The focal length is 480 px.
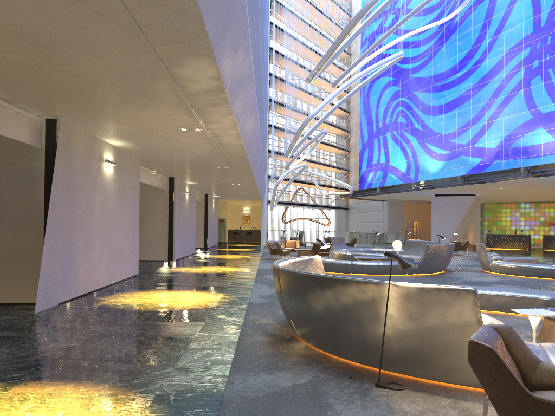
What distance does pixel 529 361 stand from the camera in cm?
367

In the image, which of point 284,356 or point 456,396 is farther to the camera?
point 284,356

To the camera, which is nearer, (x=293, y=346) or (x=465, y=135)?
(x=293, y=346)

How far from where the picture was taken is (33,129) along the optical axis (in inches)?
338

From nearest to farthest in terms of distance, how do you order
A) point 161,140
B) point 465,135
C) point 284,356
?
1. point 284,356
2. point 161,140
3. point 465,135

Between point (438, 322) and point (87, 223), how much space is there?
318 inches

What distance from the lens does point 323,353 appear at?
5.68 metres

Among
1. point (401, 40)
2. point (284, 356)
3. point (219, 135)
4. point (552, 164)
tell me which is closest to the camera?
point (284, 356)

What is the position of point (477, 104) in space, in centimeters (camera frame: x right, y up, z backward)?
(1273, 763, -3062)

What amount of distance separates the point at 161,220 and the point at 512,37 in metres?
22.8

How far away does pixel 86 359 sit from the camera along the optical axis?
5340 mm

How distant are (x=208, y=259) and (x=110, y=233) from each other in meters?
9.14

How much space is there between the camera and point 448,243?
17181 millimetres

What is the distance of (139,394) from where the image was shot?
14.1 feet

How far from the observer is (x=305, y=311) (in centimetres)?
554

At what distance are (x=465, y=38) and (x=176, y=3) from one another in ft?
106

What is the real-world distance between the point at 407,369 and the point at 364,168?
1618 inches

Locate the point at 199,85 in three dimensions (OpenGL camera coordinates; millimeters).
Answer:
(-1082, 1936, -6681)

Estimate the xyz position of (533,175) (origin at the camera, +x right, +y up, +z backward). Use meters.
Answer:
(13.01, 2.47, -24.40)

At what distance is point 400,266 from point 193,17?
303 centimetres

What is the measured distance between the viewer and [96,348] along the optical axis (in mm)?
5829

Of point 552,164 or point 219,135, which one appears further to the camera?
point 552,164

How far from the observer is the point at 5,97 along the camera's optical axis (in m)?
7.44
